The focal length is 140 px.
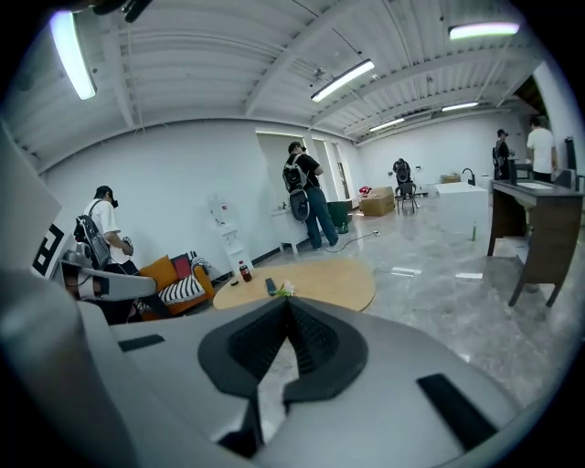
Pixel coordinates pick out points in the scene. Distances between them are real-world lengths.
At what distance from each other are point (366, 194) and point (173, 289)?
4.894 metres

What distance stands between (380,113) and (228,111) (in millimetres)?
4333

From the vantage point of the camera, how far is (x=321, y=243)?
7.705 ft

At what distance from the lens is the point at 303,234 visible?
2.527 meters

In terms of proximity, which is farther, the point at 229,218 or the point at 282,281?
the point at 229,218

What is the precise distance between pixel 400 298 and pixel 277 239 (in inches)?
88.11

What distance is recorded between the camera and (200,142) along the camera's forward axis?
72.28 inches

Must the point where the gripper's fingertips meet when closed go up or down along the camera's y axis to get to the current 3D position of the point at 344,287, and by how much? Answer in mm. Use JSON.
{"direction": "down", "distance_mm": 231}

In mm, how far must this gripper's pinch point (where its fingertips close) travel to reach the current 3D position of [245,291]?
862

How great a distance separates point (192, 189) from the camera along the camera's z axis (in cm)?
181.7

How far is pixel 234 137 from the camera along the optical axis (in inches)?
86.40

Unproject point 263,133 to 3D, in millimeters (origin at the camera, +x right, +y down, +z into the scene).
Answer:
(-608, -2186, 2709)

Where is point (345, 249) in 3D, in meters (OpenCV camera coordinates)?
(0.843, 0.296, 2.053)

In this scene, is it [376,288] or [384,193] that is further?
[384,193]

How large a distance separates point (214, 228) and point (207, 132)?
171.2 centimetres

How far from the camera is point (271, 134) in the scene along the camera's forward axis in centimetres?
282.7

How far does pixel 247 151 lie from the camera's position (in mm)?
2365

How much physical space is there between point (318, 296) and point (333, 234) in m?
1.690

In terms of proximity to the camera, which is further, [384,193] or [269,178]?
[384,193]

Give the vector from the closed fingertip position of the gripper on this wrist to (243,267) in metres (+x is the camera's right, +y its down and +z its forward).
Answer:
(-0.330, 0.207, 0.835)

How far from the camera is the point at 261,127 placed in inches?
101.15

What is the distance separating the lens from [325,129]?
364.6 cm

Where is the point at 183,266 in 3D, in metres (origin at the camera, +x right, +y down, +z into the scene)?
(-1.488, 0.492, 1.603)

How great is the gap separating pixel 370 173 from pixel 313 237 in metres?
4.814

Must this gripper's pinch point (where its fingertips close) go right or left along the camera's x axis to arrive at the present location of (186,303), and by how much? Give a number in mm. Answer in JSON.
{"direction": "left", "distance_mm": 1149}

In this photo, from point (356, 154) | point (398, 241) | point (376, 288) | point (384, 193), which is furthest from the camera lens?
point (356, 154)

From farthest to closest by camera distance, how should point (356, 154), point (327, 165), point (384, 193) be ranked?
point (356, 154) > point (327, 165) > point (384, 193)
